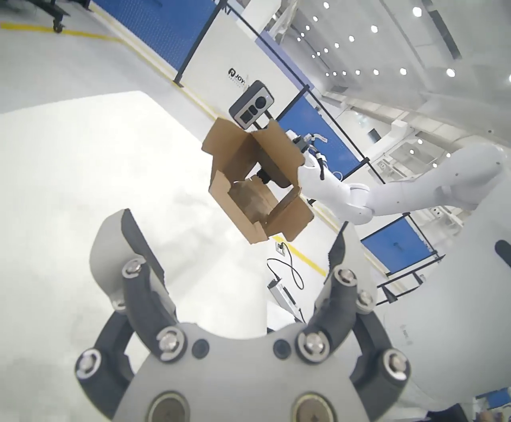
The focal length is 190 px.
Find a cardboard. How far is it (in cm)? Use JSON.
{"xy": [249, 202], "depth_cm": 27.0}
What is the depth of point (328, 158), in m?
2.99
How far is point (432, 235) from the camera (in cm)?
378.0
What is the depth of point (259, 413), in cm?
4.4
